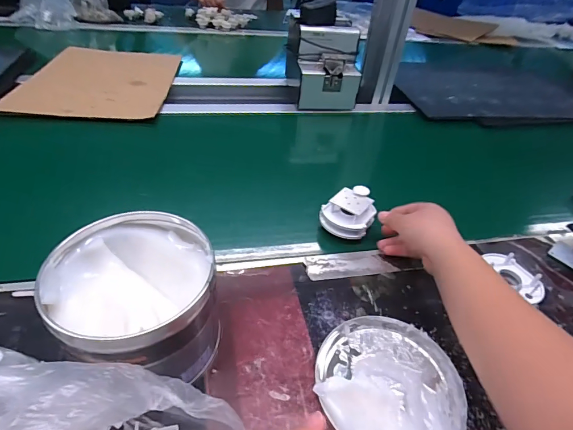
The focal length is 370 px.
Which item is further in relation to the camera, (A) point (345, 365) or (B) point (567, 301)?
(B) point (567, 301)

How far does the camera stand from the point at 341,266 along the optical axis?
0.440m

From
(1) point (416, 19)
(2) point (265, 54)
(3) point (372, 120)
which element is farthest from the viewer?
(2) point (265, 54)

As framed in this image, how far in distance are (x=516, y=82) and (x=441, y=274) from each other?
3.040 ft

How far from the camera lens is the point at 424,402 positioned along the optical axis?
0.320m

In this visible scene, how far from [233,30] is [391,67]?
653mm

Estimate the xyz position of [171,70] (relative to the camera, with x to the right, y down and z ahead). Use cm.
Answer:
(-26.8, -33.6, 85.6)

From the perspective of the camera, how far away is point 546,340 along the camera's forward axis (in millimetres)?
267

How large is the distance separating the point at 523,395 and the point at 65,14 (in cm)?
126.5

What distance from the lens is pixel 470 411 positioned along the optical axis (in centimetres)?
32.5

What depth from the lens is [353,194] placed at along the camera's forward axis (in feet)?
1.581

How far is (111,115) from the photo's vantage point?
68.8cm

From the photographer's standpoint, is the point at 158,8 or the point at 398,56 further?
the point at 158,8

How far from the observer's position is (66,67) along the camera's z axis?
2.677ft

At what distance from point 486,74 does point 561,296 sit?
2.742ft

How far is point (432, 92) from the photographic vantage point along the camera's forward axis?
0.887 m

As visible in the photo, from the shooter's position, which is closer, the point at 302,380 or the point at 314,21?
the point at 302,380

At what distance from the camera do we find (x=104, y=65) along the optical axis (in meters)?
0.844

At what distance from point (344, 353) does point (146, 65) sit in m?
0.807

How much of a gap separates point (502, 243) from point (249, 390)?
14.91 inches

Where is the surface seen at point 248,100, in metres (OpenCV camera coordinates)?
(-0.090, -0.270, 0.872)

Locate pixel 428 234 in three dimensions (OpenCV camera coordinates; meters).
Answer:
(0.146, 0.020, 0.378)

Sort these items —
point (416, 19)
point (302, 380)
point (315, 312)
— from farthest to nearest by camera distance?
point (416, 19) → point (315, 312) → point (302, 380)
